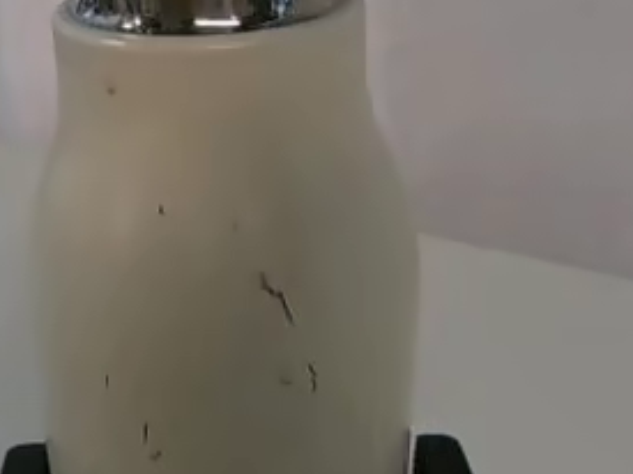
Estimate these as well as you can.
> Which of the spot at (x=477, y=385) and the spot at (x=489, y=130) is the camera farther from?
spot at (x=489, y=130)
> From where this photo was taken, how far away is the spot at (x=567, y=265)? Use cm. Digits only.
52.9
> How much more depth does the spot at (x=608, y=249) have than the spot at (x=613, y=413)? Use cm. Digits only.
13.9
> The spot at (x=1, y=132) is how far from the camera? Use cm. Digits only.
70.3
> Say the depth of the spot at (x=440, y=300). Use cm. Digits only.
44.7
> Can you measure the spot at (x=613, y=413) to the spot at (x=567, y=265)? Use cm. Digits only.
16.5
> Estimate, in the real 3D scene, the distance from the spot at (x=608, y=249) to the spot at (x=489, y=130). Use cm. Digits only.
9.0
